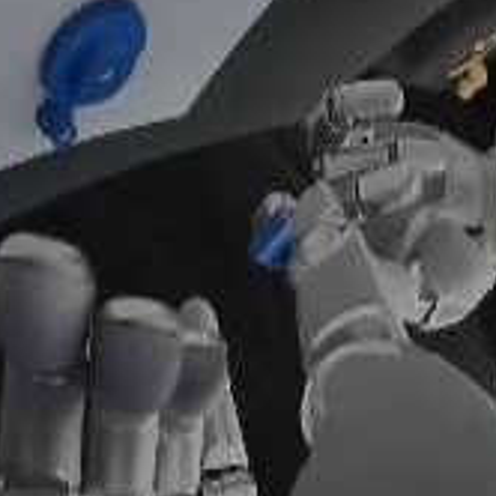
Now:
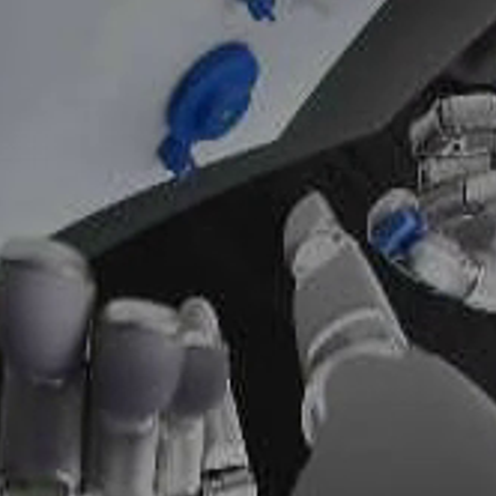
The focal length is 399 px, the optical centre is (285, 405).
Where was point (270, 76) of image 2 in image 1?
[160, 37]
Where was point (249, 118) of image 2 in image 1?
[137, 83]
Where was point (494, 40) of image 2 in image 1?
[432, 39]
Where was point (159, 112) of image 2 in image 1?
[32, 72]
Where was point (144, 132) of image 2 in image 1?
[19, 97]
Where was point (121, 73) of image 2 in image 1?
out of view
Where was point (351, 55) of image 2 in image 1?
[263, 27]
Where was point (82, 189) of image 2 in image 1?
out of view
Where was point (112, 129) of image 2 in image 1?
out of view
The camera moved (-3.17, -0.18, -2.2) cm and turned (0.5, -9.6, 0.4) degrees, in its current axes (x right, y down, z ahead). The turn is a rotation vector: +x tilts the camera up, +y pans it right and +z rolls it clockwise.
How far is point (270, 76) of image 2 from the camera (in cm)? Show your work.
Same point in image 1: (160, 37)
Lens distortion: too large to triangulate
Estimated depth: about 24.2 cm
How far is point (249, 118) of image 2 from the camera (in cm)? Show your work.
Same point in image 1: (137, 83)
Lens distortion: too large to triangulate
Estimated depth: about 27.4 cm
